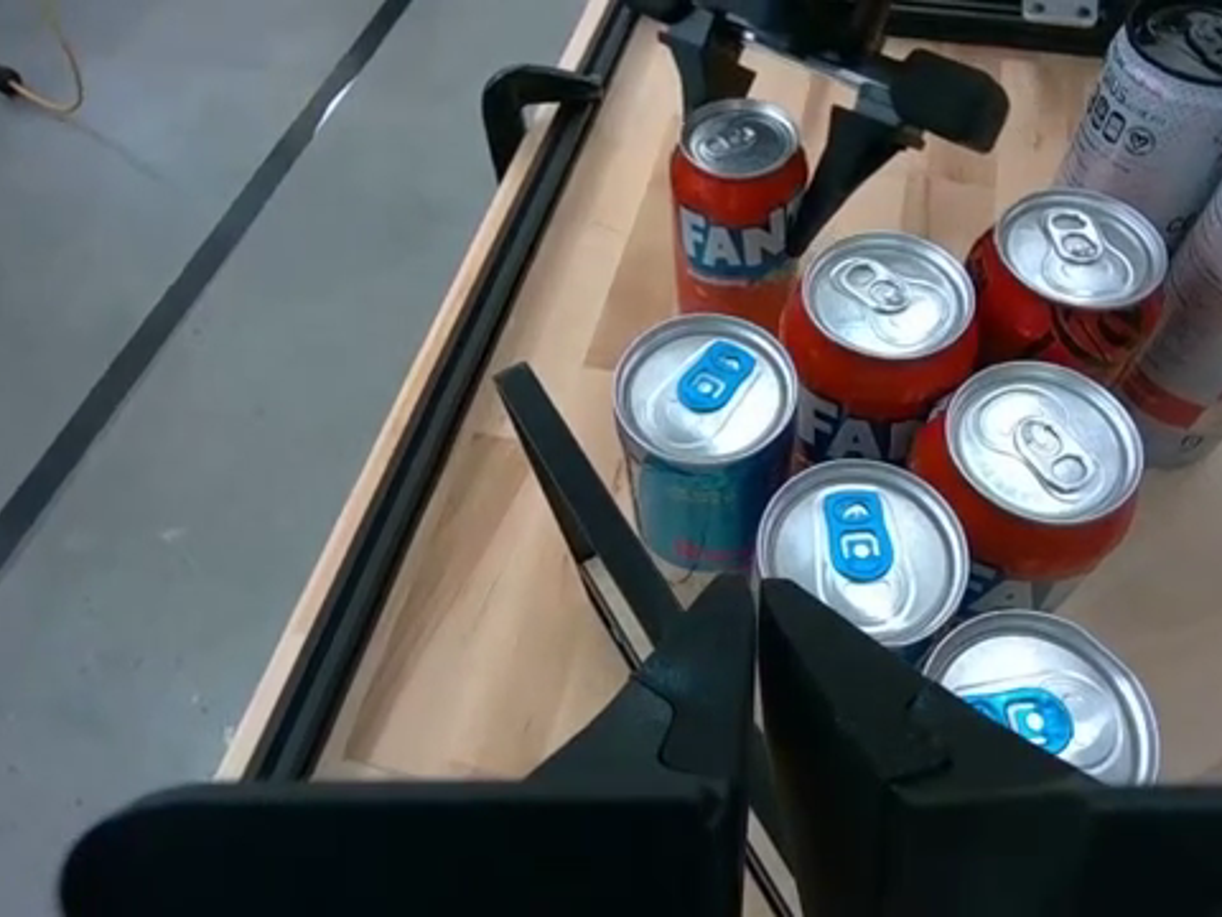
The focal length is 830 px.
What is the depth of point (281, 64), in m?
2.001
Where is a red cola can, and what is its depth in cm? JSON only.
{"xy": [1024, 454], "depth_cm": 22.9}
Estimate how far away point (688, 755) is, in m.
0.061
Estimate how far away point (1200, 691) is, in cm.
31.3
